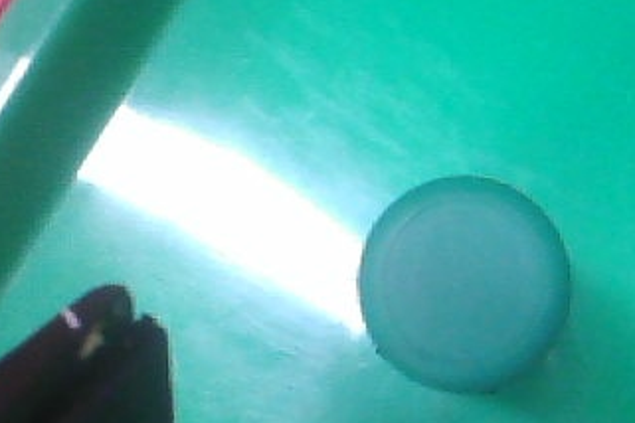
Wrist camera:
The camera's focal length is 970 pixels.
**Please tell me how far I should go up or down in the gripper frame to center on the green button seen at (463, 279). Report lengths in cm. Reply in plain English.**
The up/down move of the end effector in its own frame that lines it up with the green button seen at (463, 279) is 2.3 centimeters down.

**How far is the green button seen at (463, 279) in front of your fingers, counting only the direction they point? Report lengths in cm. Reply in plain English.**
The fingertips would draw level with the green button seen at (463, 279) after a forward move of 5.2 centimeters.

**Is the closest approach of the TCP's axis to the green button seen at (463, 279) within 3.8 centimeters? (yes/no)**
yes

